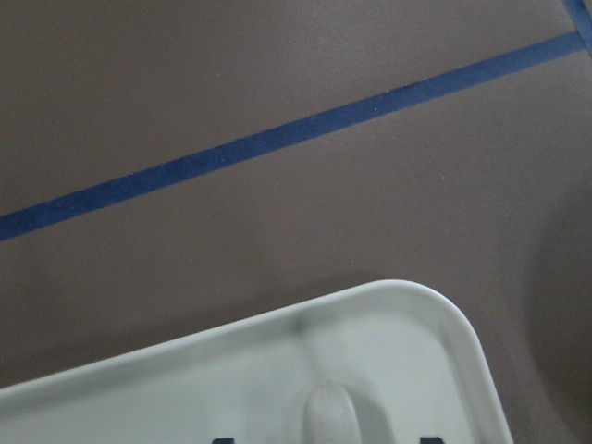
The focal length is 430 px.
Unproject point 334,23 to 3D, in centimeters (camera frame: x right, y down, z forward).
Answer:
(1.7, -9.2, 19.7)

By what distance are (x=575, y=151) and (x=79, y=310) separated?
0.726 ft

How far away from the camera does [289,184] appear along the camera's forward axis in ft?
0.60

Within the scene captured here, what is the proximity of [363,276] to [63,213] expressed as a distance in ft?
0.41

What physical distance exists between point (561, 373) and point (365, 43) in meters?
0.16

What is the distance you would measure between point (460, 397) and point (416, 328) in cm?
3.1

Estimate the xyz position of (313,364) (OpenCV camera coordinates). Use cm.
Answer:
(0.6, 5.5, 16.7)

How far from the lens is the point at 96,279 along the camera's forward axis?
17.0 centimetres

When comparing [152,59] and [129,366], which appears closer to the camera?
[129,366]

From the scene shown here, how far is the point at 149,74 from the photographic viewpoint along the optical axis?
18.7cm

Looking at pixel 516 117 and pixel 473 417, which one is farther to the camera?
pixel 516 117

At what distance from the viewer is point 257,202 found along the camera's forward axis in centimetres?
17.9

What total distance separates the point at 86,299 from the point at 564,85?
0.23 meters

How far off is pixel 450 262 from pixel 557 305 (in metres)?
0.05

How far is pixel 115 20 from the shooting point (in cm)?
19.1

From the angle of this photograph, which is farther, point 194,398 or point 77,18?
point 77,18

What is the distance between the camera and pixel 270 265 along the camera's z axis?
0.574 ft

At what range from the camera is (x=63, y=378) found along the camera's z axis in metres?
0.16

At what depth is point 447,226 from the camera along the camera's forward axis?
182mm

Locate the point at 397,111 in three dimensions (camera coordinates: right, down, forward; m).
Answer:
(0.045, -0.050, 0.191)

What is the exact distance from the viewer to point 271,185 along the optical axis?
18.1 centimetres
